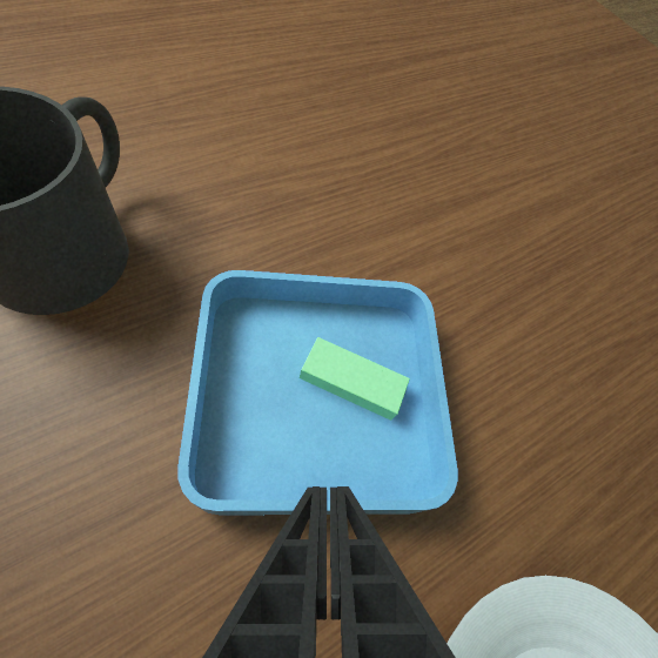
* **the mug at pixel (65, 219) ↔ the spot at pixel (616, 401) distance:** 35.6cm
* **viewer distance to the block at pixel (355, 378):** 25.1cm
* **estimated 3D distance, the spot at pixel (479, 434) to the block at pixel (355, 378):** 8.8cm
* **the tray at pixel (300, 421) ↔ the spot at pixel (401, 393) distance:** 6.2cm
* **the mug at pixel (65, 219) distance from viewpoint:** 21.2cm
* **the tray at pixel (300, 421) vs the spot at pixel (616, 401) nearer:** the tray at pixel (300, 421)
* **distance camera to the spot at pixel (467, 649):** 19.9cm
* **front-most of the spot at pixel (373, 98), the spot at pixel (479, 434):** the spot at pixel (479, 434)
